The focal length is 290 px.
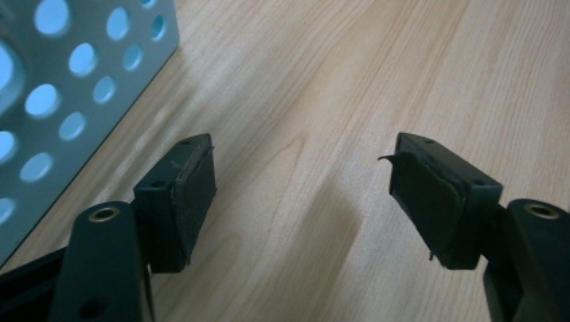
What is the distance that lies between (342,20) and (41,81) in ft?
0.429

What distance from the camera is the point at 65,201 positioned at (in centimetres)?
10.2

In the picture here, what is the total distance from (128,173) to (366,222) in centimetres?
9.4

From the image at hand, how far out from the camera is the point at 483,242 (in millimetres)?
72

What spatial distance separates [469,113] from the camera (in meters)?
0.146

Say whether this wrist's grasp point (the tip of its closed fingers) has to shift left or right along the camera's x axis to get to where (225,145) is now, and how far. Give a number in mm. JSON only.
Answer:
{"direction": "left", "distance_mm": 34}

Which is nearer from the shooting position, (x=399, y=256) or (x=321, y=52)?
(x=399, y=256)

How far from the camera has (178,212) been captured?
0.234 ft

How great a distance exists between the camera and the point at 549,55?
0.556 ft

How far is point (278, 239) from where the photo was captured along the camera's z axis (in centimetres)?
11.0

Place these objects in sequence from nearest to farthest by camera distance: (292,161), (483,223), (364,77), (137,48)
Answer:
(483,223), (137,48), (292,161), (364,77)

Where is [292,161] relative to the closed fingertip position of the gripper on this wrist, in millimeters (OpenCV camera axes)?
(-7, -2, 10)

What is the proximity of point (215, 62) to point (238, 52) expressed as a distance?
0.012 meters

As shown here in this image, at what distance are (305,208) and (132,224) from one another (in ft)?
0.218

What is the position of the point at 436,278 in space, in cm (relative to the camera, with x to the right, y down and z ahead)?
(6.0, 4.7, 11.6)

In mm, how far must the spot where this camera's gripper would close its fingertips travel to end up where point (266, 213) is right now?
25

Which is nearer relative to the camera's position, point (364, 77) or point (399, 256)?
point (399, 256)

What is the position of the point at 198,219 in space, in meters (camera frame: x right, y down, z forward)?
(-0.025, 0.017, 0.084)

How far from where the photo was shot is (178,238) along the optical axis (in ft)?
0.239

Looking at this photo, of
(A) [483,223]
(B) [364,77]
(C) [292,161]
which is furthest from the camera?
(B) [364,77]

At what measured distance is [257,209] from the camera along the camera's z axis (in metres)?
0.112

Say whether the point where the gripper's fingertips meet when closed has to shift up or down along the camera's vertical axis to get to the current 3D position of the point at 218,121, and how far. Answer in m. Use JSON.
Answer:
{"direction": "up", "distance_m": 0.018}

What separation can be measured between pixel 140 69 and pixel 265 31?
62 millimetres

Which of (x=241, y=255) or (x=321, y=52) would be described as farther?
(x=321, y=52)

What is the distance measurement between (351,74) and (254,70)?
1.83 inches

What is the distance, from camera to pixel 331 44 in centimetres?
14.4

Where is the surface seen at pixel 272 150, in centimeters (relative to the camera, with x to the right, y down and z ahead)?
(-0.5, -0.4, 12.1)
